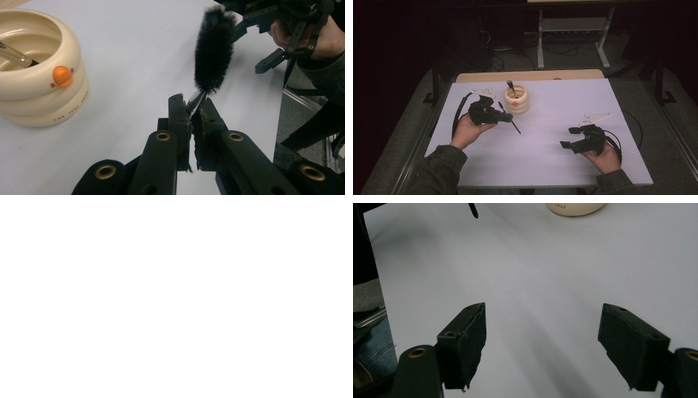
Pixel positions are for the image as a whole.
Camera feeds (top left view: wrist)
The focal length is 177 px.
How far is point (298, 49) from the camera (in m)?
0.233
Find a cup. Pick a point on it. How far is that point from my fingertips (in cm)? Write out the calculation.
Where the fingertips would meet: pixel (188, 107), depth ~ 11.2 cm
Cup: pixel (40, 81), depth ~ 15.1 cm
Ahead = object depth - fingertip depth = 15.1 - 11.2 = 3.9 cm
Right of the fingertips ~ -12.4 cm
Down from the fingertips ~ -2.0 cm
Straight-line distance = sqrt(ahead**2 + right**2 + down**2) = sqrt(3.9**2 + (-12.4)**2 + (-2.0)**2) = 13.2 cm
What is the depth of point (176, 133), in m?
0.083
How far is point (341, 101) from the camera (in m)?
0.328
